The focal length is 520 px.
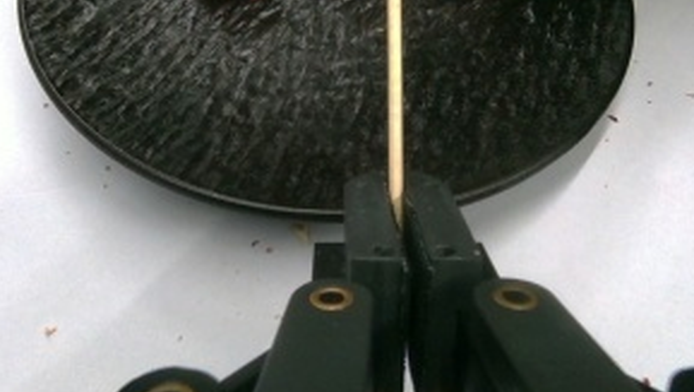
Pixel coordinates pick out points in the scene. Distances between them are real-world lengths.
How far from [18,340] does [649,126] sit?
20.6 centimetres

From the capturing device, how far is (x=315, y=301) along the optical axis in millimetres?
71

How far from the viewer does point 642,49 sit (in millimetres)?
199

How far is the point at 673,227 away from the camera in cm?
16.3

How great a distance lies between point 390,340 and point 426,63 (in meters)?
0.119

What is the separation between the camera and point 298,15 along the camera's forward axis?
184mm

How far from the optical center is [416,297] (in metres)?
0.080

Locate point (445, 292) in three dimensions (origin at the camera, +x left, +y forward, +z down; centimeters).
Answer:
(-1.4, 7.5, 1.4)

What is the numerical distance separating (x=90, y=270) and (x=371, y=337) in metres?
0.110

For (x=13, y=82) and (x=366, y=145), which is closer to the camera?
(x=366, y=145)

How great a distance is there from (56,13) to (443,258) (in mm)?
152

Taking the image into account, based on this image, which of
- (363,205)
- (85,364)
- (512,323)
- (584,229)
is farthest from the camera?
(584,229)

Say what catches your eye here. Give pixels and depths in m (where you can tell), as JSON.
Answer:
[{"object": "black round plate", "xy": [308, 102], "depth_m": 0.163}, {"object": "thin wooden skewer", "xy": [392, 51]}]

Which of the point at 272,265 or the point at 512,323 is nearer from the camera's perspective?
the point at 512,323

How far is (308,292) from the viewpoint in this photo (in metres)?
0.073

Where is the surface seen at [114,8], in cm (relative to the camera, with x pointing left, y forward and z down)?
(7.8, 17.1, -6.3)

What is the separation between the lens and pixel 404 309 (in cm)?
8.0

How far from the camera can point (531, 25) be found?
182 mm
